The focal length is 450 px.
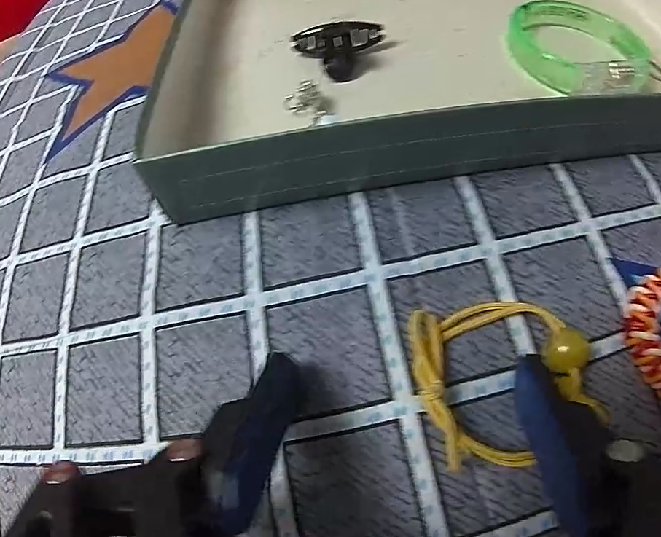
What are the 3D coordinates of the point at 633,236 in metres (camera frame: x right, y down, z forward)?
(0.108, -0.011, 0.135)

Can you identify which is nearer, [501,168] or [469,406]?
[469,406]

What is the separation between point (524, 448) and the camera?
109mm

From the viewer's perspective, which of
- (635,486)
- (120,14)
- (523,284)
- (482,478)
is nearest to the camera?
(635,486)

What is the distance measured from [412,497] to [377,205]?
96mm

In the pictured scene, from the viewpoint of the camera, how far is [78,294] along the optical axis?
0.155 metres

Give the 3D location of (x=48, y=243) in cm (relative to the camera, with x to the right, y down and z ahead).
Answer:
(-12.6, -0.9, 17.0)

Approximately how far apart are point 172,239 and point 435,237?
95mm

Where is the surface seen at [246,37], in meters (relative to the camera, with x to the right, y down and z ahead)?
(-0.050, -0.125, 0.221)

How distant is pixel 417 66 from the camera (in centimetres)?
18.9

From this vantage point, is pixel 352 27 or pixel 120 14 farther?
pixel 120 14

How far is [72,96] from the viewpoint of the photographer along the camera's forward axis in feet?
0.745

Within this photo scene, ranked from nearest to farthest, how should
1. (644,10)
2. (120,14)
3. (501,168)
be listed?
(501,168) < (644,10) < (120,14)

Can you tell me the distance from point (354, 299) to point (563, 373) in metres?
0.068

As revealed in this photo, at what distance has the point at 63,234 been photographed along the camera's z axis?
0.171 metres

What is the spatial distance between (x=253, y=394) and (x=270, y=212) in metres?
0.077

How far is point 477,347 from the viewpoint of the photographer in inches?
4.94

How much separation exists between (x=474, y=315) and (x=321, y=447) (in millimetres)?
60

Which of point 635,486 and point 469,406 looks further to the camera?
point 469,406

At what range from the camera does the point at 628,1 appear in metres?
0.220

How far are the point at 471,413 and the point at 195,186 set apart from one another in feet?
0.366

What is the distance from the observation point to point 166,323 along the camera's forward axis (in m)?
0.144

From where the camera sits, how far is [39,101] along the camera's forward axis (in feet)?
0.765
